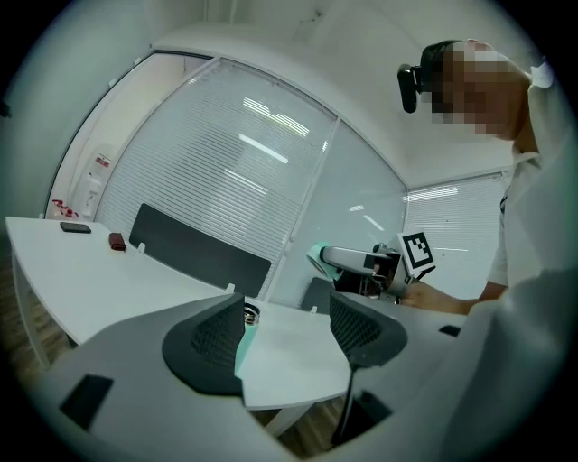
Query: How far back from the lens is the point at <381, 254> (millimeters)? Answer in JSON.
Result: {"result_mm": 173}
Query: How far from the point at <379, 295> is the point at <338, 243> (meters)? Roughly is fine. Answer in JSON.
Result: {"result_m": 0.84}
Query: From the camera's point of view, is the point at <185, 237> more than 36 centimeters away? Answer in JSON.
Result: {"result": true}
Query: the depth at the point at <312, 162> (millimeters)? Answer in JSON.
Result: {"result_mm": 924}
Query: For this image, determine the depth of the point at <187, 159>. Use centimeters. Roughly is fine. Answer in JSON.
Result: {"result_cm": 63}
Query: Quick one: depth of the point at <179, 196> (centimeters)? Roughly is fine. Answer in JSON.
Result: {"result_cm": 62}
